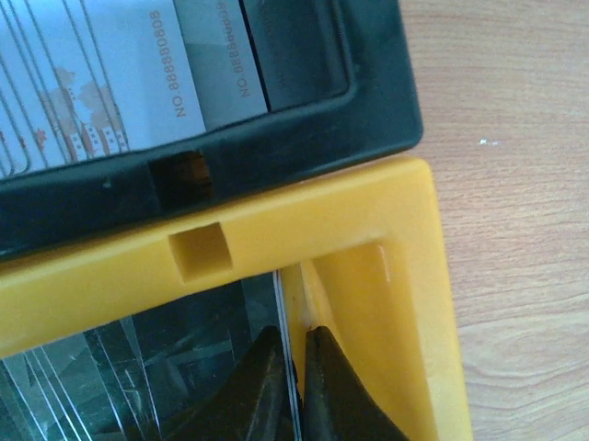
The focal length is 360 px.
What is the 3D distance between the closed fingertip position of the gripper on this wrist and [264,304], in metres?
0.03

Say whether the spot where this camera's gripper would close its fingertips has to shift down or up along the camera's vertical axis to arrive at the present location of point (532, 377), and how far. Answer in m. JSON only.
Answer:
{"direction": "down", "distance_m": 0.042}

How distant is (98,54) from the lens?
94 millimetres

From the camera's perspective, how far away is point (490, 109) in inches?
5.52

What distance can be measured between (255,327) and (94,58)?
0.299 feet

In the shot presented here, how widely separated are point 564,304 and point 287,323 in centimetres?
14.4

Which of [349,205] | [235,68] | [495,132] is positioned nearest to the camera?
[349,205]

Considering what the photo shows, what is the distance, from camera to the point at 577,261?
0.16 metres

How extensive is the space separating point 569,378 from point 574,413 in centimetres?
2.1

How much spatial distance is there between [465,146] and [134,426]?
0.16 m

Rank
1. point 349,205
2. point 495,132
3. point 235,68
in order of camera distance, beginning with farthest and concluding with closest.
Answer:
1. point 495,132
2. point 235,68
3. point 349,205

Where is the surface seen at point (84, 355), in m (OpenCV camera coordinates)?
(-0.065, 0.042, 0.110)

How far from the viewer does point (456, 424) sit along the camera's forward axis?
63 millimetres

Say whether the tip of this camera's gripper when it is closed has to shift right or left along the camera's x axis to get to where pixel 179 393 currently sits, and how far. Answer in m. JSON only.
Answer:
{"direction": "left", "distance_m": 0.040}

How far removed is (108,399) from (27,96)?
0.09m

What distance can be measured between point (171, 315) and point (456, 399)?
0.08 metres

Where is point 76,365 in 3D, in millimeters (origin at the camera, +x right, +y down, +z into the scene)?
(-67, 45, 110)

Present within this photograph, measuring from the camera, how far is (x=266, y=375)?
64mm

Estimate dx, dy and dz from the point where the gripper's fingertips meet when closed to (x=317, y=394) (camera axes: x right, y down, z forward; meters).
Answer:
(0.002, -0.003, -0.036)

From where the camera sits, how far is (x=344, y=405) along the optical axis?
0.06 metres

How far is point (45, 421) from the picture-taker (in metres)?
0.11

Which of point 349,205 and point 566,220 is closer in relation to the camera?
point 349,205

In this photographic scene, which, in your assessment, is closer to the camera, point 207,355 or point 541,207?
point 207,355

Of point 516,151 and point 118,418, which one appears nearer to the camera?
point 118,418

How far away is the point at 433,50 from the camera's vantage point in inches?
5.18

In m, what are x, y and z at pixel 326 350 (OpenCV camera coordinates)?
(0.007, 0.027, 0.075)

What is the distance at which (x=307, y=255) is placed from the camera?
0.166ft
